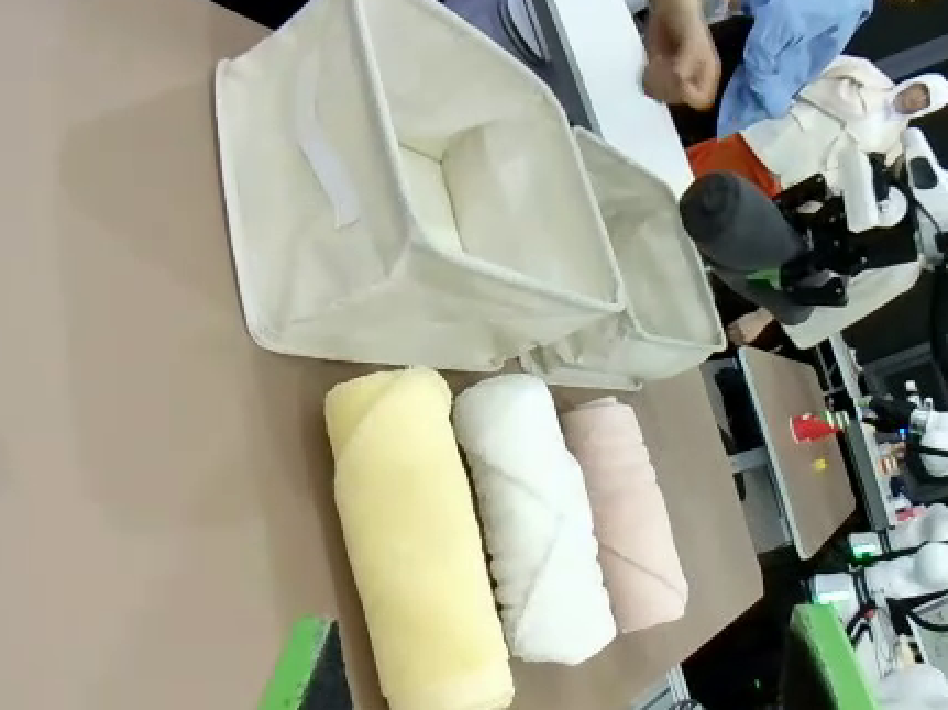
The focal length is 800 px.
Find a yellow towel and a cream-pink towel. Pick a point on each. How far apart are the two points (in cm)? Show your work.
Yellow towel: pixel (403, 486), depth ≈ 44.1 cm
Cream-pink towel: pixel (641, 568), depth ≈ 68.8 cm
Offset in the image plane ≈ 18.7 cm
Depth offset = 68.8 - 44.1 = 24.7 cm
Straight-line distance = sqrt(offset in the image plane^2 + depth offset^2) = sqrt(18.7^2 + 24.7^2) = 31.0 cm
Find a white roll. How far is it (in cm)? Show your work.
Pixel: (539, 535)
Edges: (499, 376), (570, 662)
Size in the image = sqrt((570 - 499)^2 + (662 - 376)^2) = 295 px
True size ≈ 21.0 cm
Distance from the camera = focal length * true size / size in the image = 800 * 21.0 / 295 = 56.9 cm
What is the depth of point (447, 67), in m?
0.574
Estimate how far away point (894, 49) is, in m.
3.903
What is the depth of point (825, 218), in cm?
72.3
